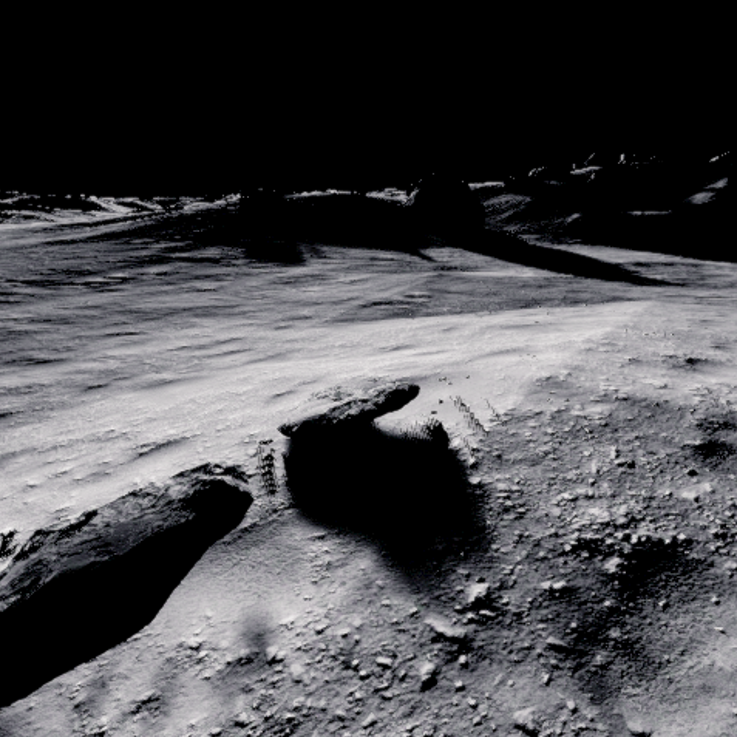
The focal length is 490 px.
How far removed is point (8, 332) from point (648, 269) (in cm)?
2170

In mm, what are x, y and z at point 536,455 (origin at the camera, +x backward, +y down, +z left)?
(-3266, 593, -1156)

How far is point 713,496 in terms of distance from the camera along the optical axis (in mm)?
2747

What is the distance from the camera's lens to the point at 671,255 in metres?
51.6

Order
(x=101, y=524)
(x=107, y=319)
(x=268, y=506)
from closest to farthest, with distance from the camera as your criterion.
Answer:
(x=101, y=524) < (x=268, y=506) < (x=107, y=319)

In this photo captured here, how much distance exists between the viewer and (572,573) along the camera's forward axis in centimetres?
231

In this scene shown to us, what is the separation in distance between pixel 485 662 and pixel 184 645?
1.34 m

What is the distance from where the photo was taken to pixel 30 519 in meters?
3.83

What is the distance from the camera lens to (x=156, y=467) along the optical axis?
428cm

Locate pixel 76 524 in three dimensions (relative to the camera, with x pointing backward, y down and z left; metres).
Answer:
(-2.04, 0.63, 1.16)

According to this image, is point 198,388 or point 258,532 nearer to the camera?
point 258,532

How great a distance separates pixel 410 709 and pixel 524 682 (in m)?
0.46

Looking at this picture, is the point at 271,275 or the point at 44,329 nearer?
the point at 44,329

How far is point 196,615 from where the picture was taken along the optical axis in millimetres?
2401

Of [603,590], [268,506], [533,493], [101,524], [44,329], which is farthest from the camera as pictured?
[44,329]

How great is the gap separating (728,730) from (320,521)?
6.87ft

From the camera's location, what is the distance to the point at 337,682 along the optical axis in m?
1.91

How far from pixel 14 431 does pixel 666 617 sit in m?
7.47

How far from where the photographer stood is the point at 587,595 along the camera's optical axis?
2.18 m

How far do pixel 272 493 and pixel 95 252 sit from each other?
23.1m

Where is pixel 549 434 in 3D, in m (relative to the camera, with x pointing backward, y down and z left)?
(-3.49, 0.49, -1.32)

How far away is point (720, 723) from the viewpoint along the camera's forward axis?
64.1 inches

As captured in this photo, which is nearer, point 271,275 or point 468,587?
point 468,587
